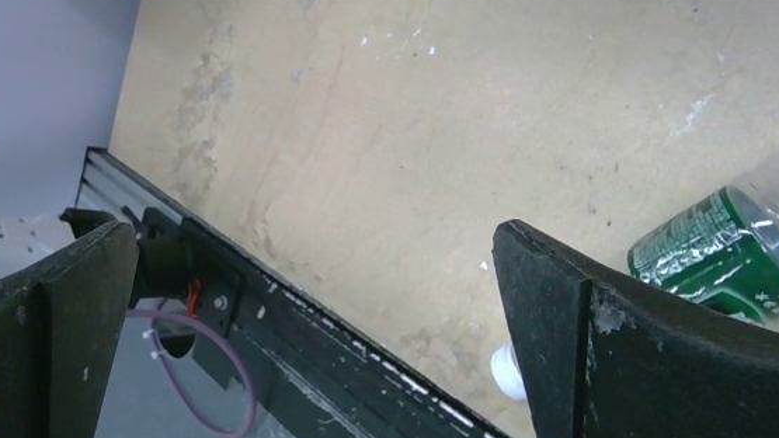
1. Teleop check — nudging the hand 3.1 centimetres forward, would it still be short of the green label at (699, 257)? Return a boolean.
True
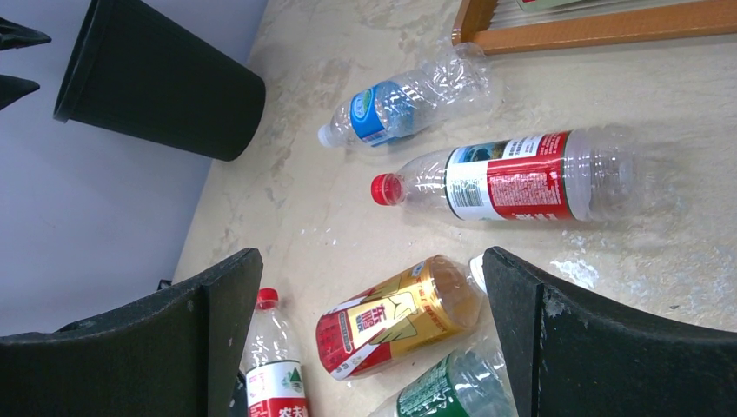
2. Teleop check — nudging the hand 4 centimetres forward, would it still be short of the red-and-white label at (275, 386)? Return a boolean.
False
